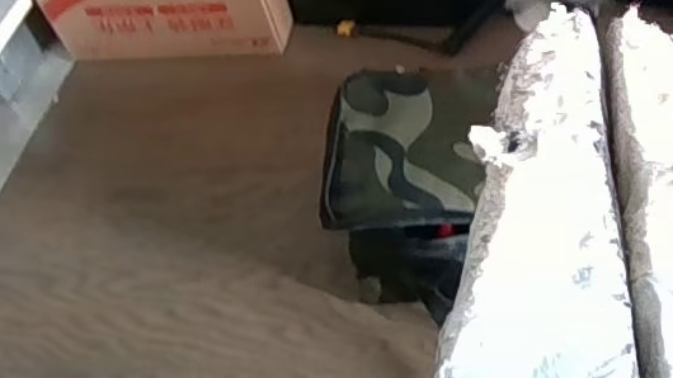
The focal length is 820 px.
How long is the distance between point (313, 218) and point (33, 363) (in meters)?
0.31

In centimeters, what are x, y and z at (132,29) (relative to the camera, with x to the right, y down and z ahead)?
(-26.7, -21.8, 118.2)

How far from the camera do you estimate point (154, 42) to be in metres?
1.19

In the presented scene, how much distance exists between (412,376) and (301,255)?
200 mm

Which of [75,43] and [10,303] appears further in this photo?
[75,43]

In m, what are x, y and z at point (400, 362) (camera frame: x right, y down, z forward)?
(0.068, 0.172, 0.847)

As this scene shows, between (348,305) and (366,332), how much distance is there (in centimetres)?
4.1

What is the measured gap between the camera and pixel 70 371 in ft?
3.10

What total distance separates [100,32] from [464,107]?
2.000 ft

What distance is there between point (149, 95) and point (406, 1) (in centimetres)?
36.9

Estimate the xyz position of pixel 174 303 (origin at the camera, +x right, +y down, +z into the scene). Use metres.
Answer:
(-0.165, 0.120, 0.962)

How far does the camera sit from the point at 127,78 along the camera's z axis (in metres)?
1.22

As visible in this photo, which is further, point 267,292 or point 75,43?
point 75,43

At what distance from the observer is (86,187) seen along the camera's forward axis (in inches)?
43.46

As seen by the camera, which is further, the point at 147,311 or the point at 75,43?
the point at 75,43

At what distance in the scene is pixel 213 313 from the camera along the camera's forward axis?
37.09 inches

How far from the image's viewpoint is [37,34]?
1276mm

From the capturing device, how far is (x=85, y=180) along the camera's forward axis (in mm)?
1111

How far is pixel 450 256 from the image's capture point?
0.73 meters

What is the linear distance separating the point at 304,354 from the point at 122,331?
8.04 inches

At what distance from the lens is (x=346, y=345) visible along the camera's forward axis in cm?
87.5
